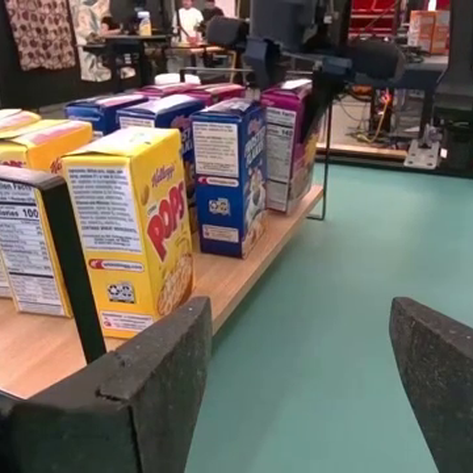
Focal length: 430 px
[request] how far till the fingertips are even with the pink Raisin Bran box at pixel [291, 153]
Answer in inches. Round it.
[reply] 12 in
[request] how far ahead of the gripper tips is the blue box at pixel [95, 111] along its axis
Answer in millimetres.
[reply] 282 mm
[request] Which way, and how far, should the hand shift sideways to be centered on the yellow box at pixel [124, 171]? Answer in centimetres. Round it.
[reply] Left by 8 cm
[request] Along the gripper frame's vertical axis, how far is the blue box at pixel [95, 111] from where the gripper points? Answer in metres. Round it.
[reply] Up by 0.04 m
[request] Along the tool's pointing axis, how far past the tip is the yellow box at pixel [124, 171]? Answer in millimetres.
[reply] 124 mm
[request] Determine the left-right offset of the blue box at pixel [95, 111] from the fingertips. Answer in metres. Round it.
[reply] Left by 0.16 m
